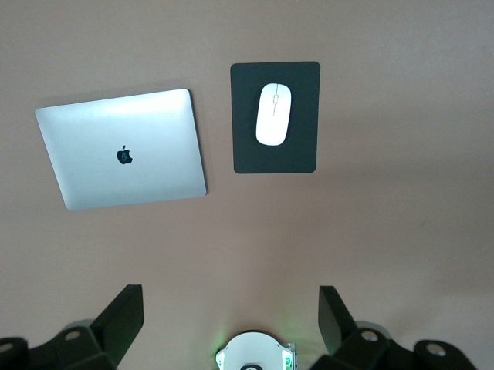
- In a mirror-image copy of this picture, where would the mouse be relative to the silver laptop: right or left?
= left
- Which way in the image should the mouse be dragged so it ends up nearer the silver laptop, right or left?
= left
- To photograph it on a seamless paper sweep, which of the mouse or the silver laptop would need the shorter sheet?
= the mouse
